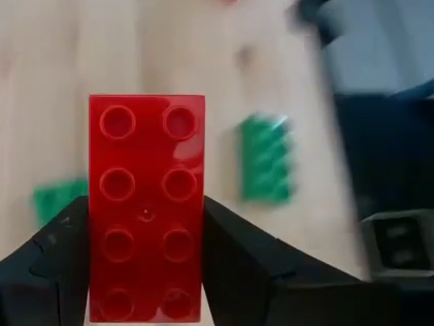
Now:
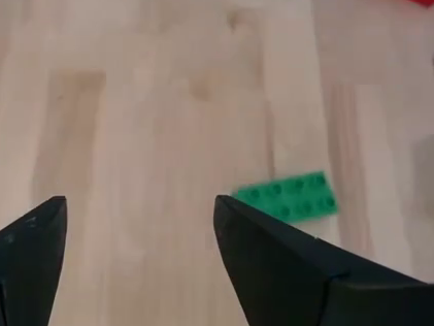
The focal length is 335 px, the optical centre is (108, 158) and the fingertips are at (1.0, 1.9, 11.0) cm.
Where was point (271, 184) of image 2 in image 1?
[76, 182]
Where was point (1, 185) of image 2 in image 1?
out of view
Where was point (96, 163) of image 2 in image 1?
out of view
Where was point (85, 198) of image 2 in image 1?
out of view
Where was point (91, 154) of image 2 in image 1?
out of view
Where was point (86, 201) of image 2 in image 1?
out of view
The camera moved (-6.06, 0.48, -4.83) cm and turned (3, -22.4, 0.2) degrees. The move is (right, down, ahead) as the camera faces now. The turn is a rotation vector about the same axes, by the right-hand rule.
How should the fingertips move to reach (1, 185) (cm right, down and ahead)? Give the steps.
In image 1: out of view, so can't triangulate
Estimated depth ≈ 26.8 cm
Right of the camera = (x - centre x) · depth / focal length = (1 - 108) · 26.8 / 335 = -8.6 cm
Down from the camera = (y - centre y) · depth / focal length = (185 - 158) · 26.8 / 335 = 2.2 cm
Offset = (right, down, depth) - fingertips = (-8.6, 2.2, 26.8) - (1.0, 1.9, 11.0) = (-9.6, 0.3, 15.8) cm
Would the fingertips close on that exact spot? no
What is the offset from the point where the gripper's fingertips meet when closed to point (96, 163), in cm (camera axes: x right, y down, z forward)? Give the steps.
In image 1: out of view, so can't triangulate
Estimated depth ≈ 26.9 cm
Right of the camera = (x - centre x) · depth / focal length = (96 - 108) · 26.9 / 335 = -1.0 cm
Down from the camera = (y - centre y) · depth / focal length = (163 - 158) · 26.9 / 335 = 0.4 cm
Offset = (right, down, depth) - fingertips = (-1.0, 0.4, 26.9) - (1.0, 1.9, 11.0) = (-2.0, -1.5, 15.9) cm
Would the fingertips close on that exact spot? no
